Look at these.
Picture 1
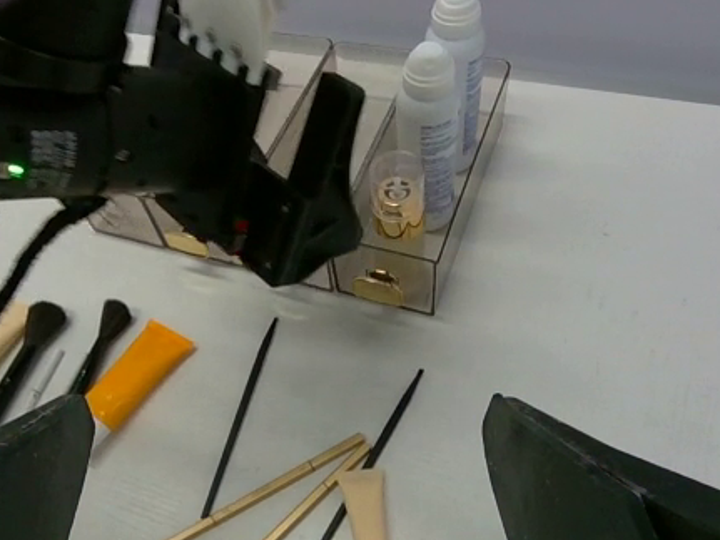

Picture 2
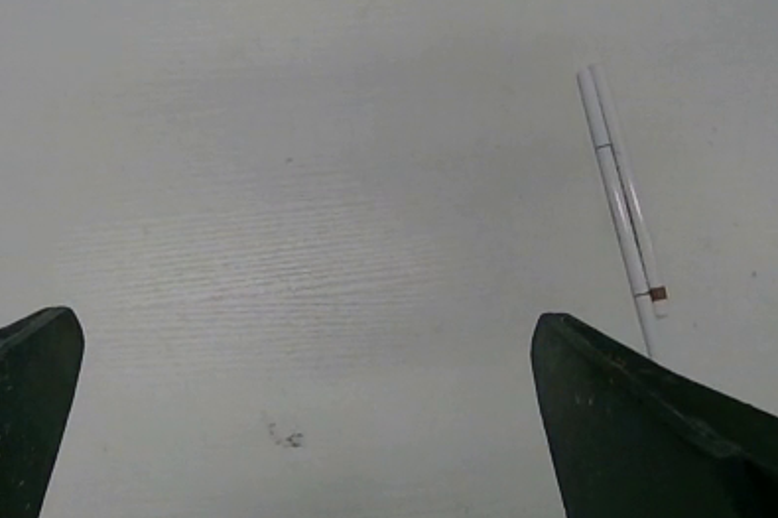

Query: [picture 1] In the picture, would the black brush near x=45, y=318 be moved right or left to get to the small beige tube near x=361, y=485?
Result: right
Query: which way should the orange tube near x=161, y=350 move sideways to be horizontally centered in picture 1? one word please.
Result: right
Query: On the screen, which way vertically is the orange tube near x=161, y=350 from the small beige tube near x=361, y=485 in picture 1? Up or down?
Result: up
